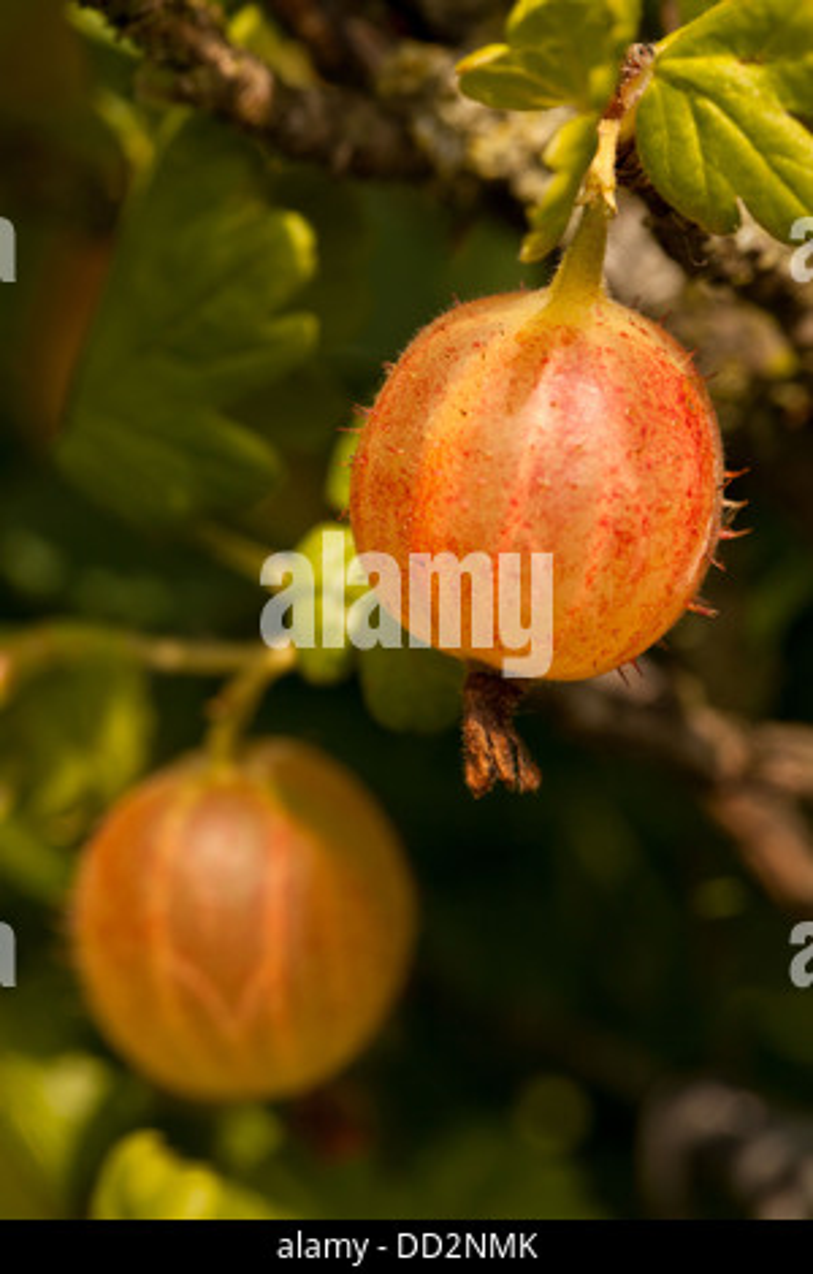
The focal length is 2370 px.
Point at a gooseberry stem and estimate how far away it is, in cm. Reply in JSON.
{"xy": [589, 231], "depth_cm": 11.7}
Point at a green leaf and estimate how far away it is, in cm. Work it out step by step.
Pixel: (191, 337)
Endpoints: (150, 521), (231, 139)
Size in the image = sqrt((231 - 150)**2 + (521 - 139)**2) = 390 px
Actual size ~ 2.7 cm
Depth = focal length * actual size / size in the image = 2370 * 2.7 / 390 = 16.4 cm
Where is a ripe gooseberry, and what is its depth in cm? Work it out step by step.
Pixel: (546, 462)
Endpoints: (481, 304), (627, 657)
Size in the image = sqrt((627 - 481)**2 + (657 - 304)**2) = 382 px
Actual size ~ 1.9 cm
Depth = focal length * actual size / size in the image = 2370 * 1.9 / 382 = 11.8 cm
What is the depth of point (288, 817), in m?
0.169
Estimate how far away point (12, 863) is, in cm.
20.5
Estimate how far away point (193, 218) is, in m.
0.158
